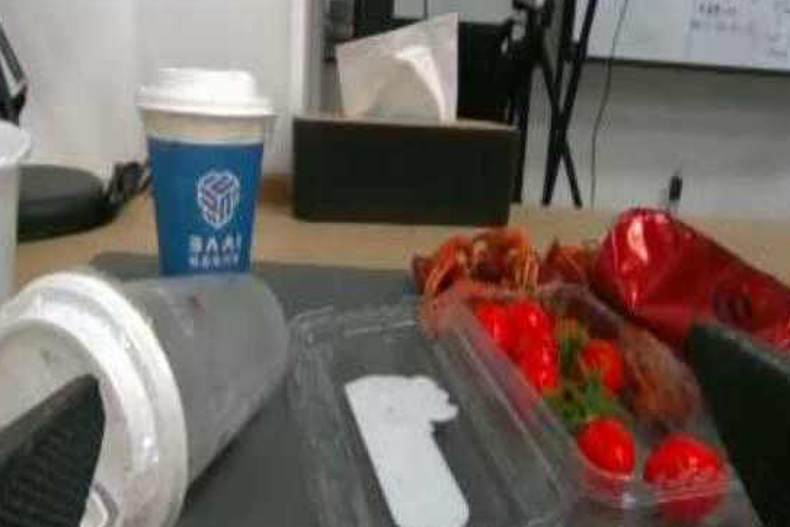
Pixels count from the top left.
Question: Report the longest visible dimension of the black tissue box at [384, 171].
Answer: 22.3 cm

Question: need distance the cup at [210, 120] to the black tissue box at [384, 171]
Answer: 31.4 cm

